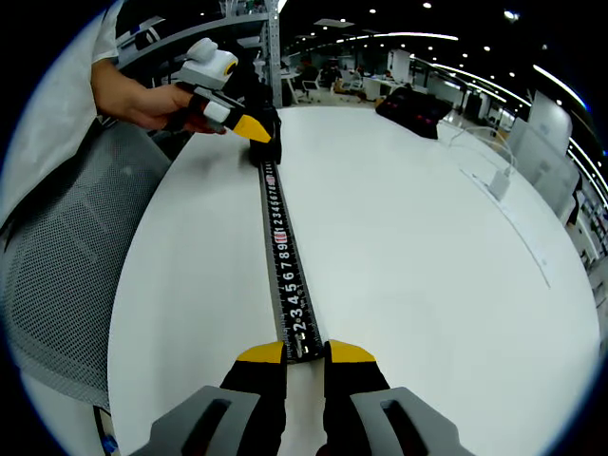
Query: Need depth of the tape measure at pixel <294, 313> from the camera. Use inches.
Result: Around 5.2 inches.
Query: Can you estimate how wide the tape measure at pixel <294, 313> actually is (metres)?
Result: About 0.026 metres, judging by the image.
